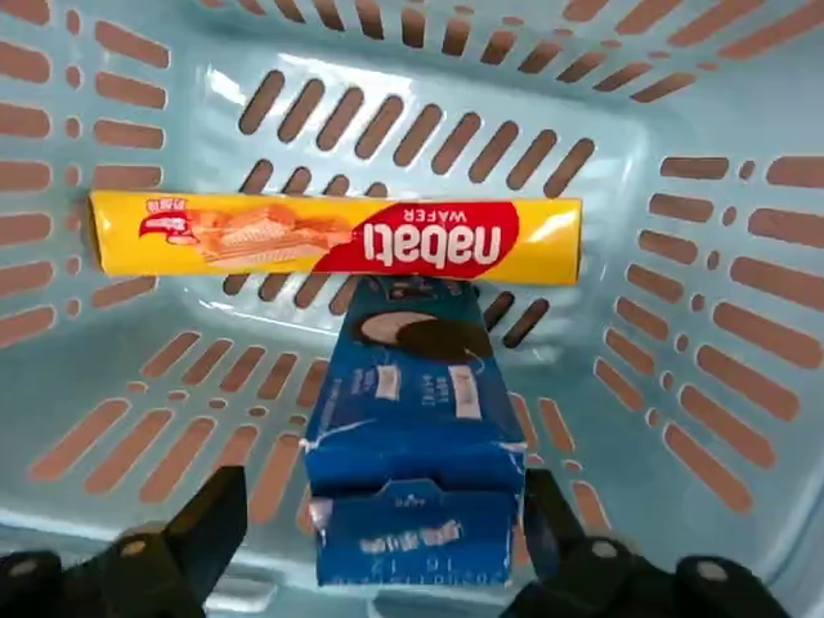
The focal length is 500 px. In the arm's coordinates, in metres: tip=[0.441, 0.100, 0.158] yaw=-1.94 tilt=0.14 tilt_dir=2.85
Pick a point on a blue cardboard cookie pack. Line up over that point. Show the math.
Blue cardboard cookie pack: at (415, 451)
Spot straight below the gripper: (387, 478)
Offset right in the image ≈ 0.009 m
Offset up in the image ≈ 0.019 m
Image right, in the arm's axes = (cos(yaw), sin(yaw)) = (cos(-1.94), sin(-1.94)) = (-0.361, -0.933)
Image up, in the arm's axes = (-sin(yaw), cos(yaw)) = (0.933, -0.361)
Move = offset right × image right + offset up × image up = 0.009 × (-0.361, -0.933) + 0.019 × (0.933, -0.361) = (0.014, -0.015) m
Target = tip + move = (0.441, 0.100) + (0.014, -0.015) = (0.455, 0.085) m
Length of the move = √(0.014² + (-0.015)²) = 0.021 m
Lined up already (within 0.02 m)? 0.021 ≥ 0.02, so no
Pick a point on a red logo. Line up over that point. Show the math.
Red logo: at (431, 242)
Spot straight below the gripper: (387, 478)
Offset right in the image ≈ 0.016 m
Offset up in the image ≈ 0.066 m
Image right, in the arm's axes = (cos(yaw), sin(yaw)) = (cos(-1.94), sin(-1.94)) = (-0.361, -0.933)
Image up, in the arm's axes = (-sin(yaw), cos(yaw)) = (0.933, -0.361)
Move = offset right × image right + offset up × image up = 0.016 × (-0.361, -0.933) + 0.066 × (0.933, -0.361) = (0.056, -0.039) m
Target = tip + move = (0.441, 0.100) + (0.056, -0.039) = (0.497, 0.061) m
Length of the move = √(0.056² + (-0.039)²) = 0.068 m
Lined up already (within 0.02 m)? 0.068 ≥ 0.02, so no
